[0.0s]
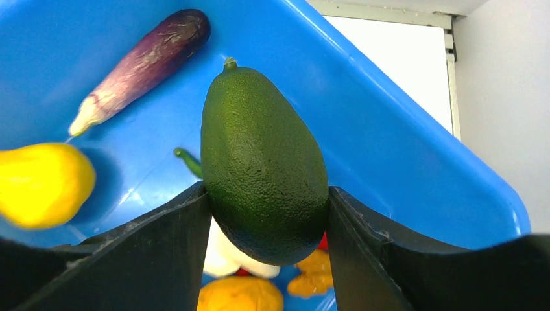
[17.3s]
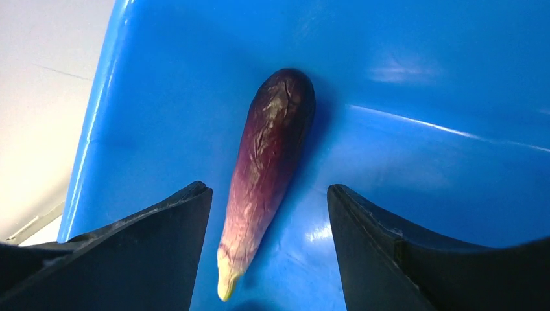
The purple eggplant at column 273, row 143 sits 17.5 cm from the camera.
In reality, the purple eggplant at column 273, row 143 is 3.8 cm wide.
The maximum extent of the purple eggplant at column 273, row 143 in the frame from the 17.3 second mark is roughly 17.0 cm.
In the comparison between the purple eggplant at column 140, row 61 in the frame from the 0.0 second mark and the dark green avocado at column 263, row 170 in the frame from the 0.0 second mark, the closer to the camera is the dark green avocado.
